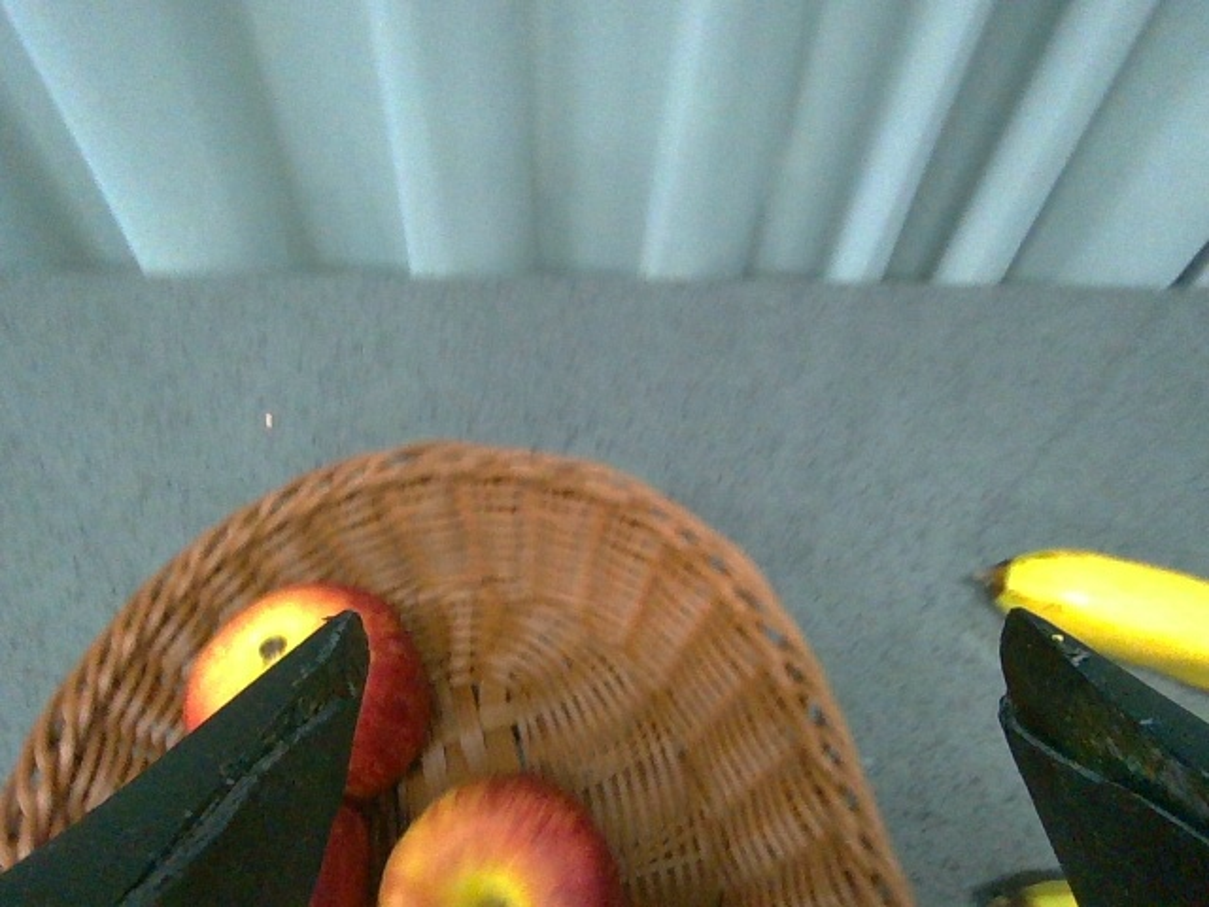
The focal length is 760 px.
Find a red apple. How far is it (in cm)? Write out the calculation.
Position in the image: (505, 839)
Opposite edges: (401, 840), (603, 840)
Apparent size = 603 - 401 = 202 px
Real size ~ 5.3 cm
Depth = focal length * real size / apparent size = 760 * 5.3 / 202 = 19.9 cm
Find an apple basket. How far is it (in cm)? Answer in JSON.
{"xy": [611, 650], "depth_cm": 28.8}
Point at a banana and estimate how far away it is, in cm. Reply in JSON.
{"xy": [1140, 613], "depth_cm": 29.4}
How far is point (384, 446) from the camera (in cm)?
36.4
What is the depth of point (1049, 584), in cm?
30.2
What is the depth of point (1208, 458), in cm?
39.4
